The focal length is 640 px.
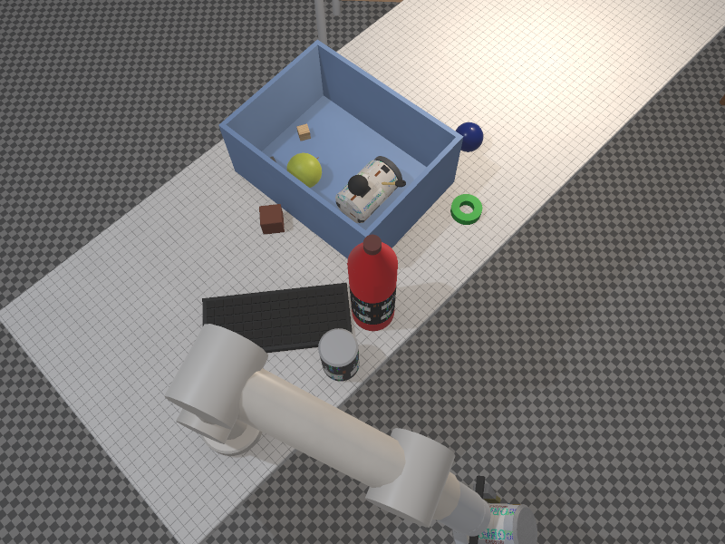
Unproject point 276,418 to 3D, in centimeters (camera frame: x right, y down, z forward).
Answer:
(-10.2, 17.5, 77.1)

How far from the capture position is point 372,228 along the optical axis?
1215 millimetres

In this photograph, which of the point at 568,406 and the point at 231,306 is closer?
the point at 231,306

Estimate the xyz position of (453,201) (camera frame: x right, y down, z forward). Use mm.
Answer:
(199, -154, 1409)

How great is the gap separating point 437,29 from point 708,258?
1143 mm

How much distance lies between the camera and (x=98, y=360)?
1.296m

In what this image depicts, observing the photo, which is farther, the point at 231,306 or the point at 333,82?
the point at 333,82

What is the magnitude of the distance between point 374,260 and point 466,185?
472 mm

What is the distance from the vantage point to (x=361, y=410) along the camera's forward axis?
1.861 meters

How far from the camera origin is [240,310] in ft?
4.317

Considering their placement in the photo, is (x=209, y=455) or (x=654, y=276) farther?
(x=654, y=276)

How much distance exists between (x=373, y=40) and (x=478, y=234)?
1.964 feet

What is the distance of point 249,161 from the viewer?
1354 millimetres

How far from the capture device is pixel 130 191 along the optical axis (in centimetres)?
218.0

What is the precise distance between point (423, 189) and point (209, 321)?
51.0 centimetres

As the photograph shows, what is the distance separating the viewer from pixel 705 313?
6.438ft

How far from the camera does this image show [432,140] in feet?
4.487
